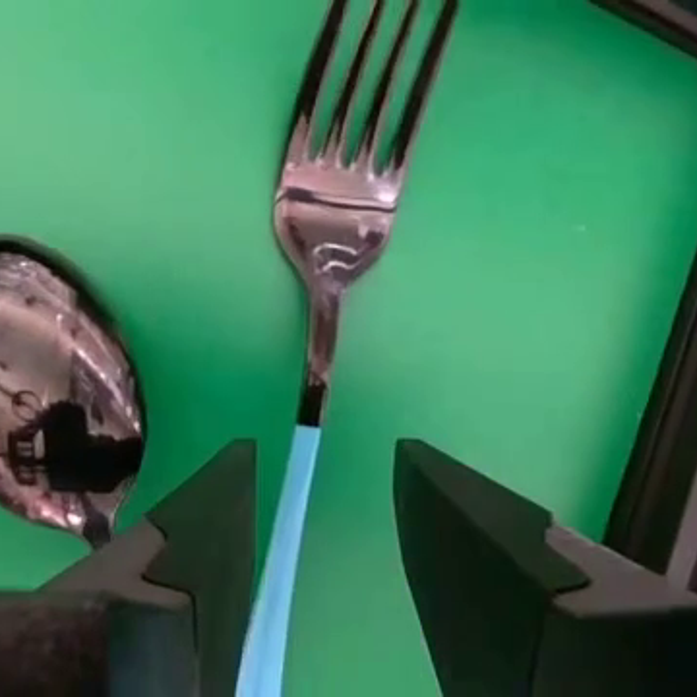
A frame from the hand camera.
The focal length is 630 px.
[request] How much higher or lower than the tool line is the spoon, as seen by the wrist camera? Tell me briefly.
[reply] About 1.3 cm up.
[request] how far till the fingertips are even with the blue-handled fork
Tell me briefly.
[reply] 3.2 cm in the pointing direction.
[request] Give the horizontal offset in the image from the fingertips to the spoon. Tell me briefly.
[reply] It's 5.0 cm left.
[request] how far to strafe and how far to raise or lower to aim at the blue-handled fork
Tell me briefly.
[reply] The move is 0.3 cm right and 3.7 cm up.
